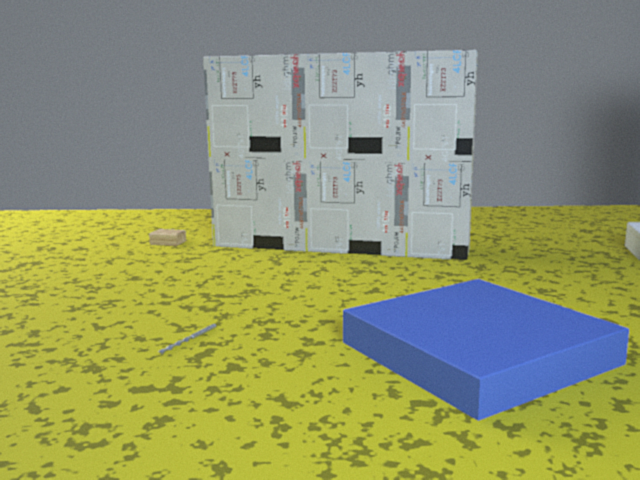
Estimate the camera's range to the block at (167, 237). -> 717 mm
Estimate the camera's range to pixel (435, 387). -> 363 mm
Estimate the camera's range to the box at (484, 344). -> 374 mm
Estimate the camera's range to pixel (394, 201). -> 651 mm
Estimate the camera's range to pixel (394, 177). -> 645 mm
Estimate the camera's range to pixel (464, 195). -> 631 mm
